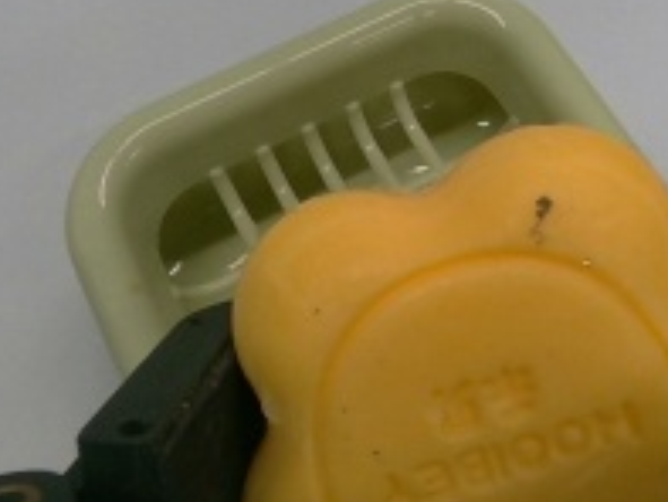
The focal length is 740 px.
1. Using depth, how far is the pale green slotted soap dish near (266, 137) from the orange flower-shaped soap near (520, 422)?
approx. 78 mm
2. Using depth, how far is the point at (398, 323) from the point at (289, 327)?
approx. 10 mm
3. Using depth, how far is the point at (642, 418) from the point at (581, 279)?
approx. 14 mm
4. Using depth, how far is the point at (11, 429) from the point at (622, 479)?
approx. 113 mm
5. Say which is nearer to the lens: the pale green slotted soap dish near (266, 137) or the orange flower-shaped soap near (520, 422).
the orange flower-shaped soap
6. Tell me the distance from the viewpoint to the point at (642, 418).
approx. 64 mm
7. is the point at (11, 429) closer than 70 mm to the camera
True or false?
false
